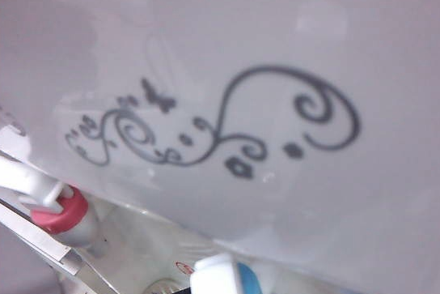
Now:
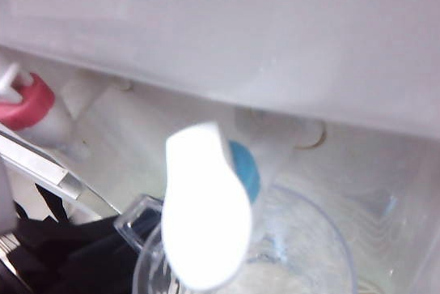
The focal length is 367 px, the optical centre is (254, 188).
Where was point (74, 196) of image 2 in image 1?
[73, 272]
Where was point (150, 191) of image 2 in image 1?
[152, 276]
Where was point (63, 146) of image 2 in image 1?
[88, 245]
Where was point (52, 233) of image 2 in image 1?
out of view
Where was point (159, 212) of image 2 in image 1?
out of view
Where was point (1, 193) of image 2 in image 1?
out of view
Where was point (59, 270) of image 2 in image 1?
out of view
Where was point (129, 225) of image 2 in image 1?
out of view
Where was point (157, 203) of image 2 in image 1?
out of view
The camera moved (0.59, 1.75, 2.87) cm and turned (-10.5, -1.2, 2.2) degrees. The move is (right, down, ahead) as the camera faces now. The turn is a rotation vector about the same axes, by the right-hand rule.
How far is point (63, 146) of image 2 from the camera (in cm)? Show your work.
Match in image 1: (88, 245)
Lens distortion: small
Corrected for the turn = (88, 245) rotated by (10.5, 1.2, -2.2) degrees = (100, 183)
Disparity in x = 100 - 63 = 37 px
Pixels from centre = 100 - 254 = -154 px
Depth = (focal length * move right - pixels from centre * move ahead) / disparity = (367 * 0.59 - (-154) * 2.87) / 37 = (216.53 - (-441.98)) / 37 = 658.51 / 37 = 17.8 cm
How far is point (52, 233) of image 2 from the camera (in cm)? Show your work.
Match in image 1: out of view, so can't triangulate
Depth by eye: about 15.7 cm
